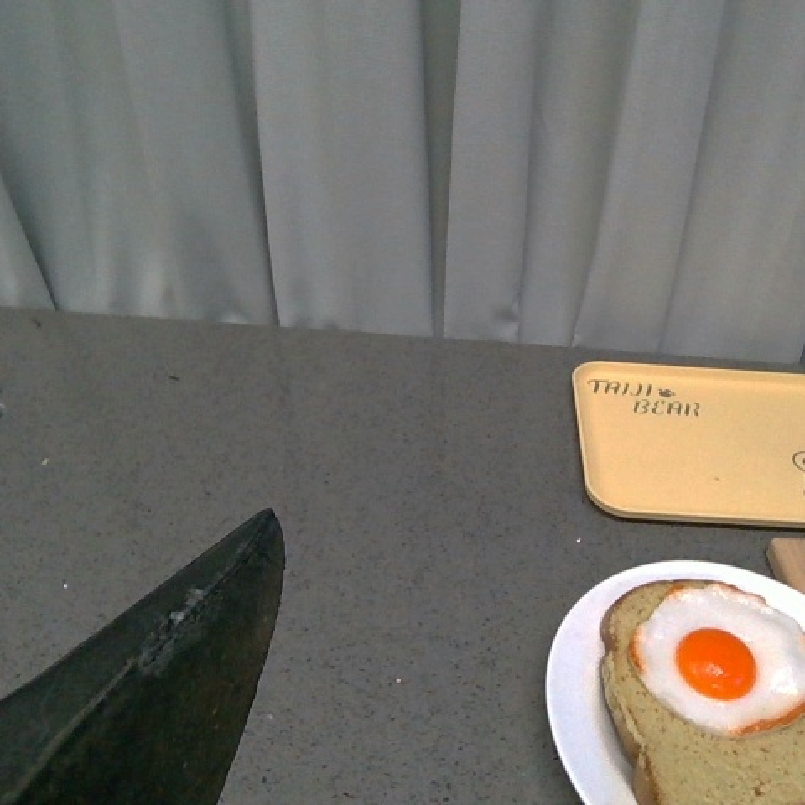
Prompt: For the plate near x=574, y=706, give the up-or-down offset from the gripper's boresight in the wrist image. Give it in inches. Use a full sentence.
Response: The up/down move of the end effector in its own frame that lines it up with the plate near x=574, y=706 is 9.6 in down.

Prompt: State whether the plate near x=574, y=706 appears left or right of the gripper. Use a full sentence.
Response: The side of the gripper that the plate near x=574, y=706 is on is the right.

Prompt: What's the distance to the plate near x=574, y=706 from the camera position? Give it in inches. Use a full sentence.
Response: The plate near x=574, y=706 is at a depth of 13.8 in.

